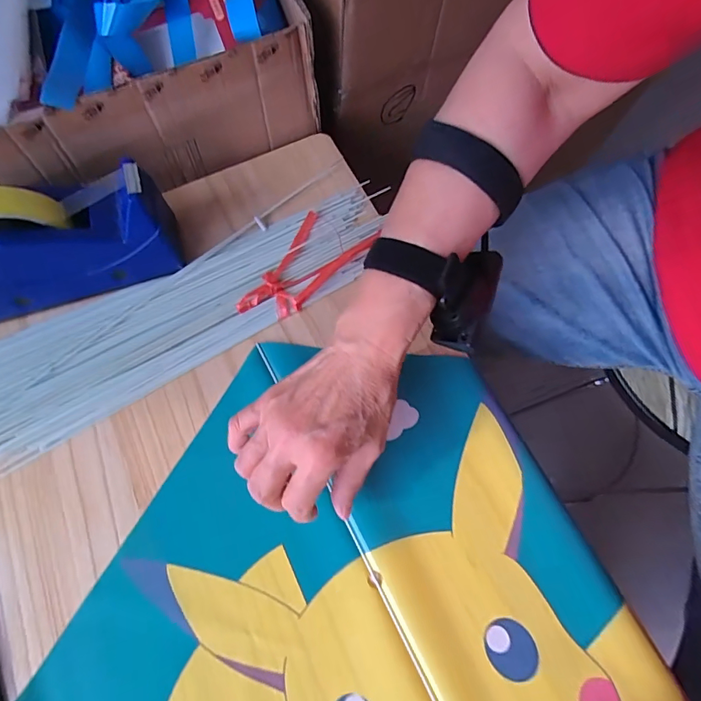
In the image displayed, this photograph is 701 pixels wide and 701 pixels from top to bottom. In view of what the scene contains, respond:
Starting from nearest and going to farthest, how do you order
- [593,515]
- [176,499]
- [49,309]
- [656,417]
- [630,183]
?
[176,499] → [49,309] → [630,183] → [656,417] → [593,515]

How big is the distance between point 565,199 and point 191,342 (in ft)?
1.238

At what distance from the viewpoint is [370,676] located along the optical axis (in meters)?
0.311

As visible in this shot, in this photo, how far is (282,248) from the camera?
16.01 inches

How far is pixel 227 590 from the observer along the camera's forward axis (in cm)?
32.0

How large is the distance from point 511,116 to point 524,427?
0.767 meters

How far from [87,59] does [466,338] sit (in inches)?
16.43

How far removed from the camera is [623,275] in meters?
0.410

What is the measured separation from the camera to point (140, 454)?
0.346 meters

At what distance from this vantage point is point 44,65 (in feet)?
1.154

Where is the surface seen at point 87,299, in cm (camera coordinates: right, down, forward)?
(-25.3, -4.9, 38.0)

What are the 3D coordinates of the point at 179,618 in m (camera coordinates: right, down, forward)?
(-0.129, 0.197, 0.312)

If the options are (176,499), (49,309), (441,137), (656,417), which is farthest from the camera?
(656,417)

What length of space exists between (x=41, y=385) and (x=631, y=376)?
584mm

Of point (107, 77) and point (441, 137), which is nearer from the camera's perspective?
point (441, 137)

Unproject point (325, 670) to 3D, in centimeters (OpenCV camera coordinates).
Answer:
(-2.0, 22.1, 30.9)

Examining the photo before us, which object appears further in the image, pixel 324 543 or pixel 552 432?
pixel 552 432

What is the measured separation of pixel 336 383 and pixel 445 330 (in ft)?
0.291

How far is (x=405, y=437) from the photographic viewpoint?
0.366m

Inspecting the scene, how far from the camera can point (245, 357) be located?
0.380 metres

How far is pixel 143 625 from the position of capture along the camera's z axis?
1.017 ft

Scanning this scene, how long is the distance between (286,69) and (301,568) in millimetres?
438

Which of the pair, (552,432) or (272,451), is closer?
(272,451)
